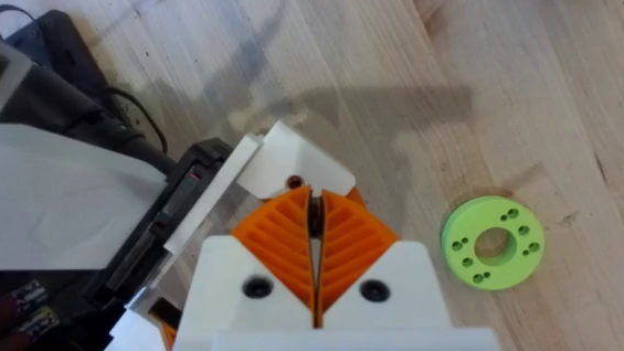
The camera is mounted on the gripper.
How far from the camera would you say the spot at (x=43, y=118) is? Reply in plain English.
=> It's 7.9 in away.
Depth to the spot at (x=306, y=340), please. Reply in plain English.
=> 3.8 in.
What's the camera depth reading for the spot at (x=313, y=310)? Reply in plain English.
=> About 4.6 in from the camera.
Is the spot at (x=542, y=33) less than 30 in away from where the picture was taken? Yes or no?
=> yes
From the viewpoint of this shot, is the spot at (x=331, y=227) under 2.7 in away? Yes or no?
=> no
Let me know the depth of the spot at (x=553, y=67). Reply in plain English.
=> It's about 14.2 in away.
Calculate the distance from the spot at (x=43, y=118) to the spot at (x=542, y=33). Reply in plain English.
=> Roughly 15.1 in.
